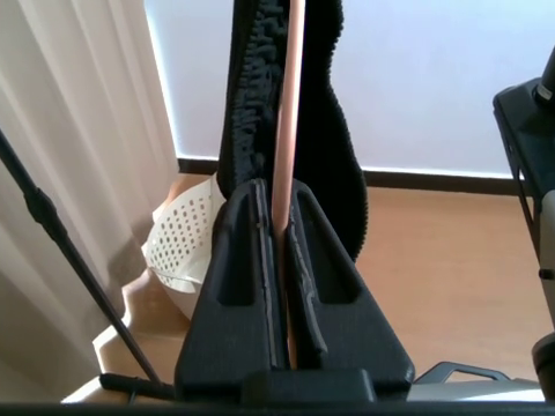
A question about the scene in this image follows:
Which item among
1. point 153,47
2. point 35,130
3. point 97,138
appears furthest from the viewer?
point 153,47

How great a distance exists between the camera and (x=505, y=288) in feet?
4.275

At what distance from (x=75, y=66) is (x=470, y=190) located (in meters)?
1.488

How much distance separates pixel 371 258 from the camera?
56.89 inches

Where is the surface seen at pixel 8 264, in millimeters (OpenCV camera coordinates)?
(-593, 124, 767)

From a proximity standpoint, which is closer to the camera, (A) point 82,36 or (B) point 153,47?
(A) point 82,36

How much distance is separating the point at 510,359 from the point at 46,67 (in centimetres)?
146.7

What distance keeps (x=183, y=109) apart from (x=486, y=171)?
1258 mm

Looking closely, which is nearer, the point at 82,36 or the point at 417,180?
the point at 82,36

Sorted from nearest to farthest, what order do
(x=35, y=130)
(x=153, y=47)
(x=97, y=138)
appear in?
(x=35, y=130), (x=97, y=138), (x=153, y=47)

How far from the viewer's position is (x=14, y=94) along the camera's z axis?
2.435 ft

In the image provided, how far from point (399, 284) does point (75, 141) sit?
1139 mm

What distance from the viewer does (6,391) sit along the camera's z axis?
796 mm

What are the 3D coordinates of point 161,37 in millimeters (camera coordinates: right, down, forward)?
(-446, -652, 1388)

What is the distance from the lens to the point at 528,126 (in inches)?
19.04

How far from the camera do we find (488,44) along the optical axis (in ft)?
4.017

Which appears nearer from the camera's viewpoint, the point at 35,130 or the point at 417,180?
the point at 35,130

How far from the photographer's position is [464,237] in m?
1.473

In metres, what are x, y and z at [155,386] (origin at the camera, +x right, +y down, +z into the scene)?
(-0.371, 0.541, 1.099)

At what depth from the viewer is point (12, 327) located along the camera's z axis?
80.3 cm

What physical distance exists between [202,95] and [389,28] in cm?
74.2

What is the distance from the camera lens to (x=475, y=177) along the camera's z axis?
1.541 metres

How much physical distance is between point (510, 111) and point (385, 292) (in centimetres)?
92.9
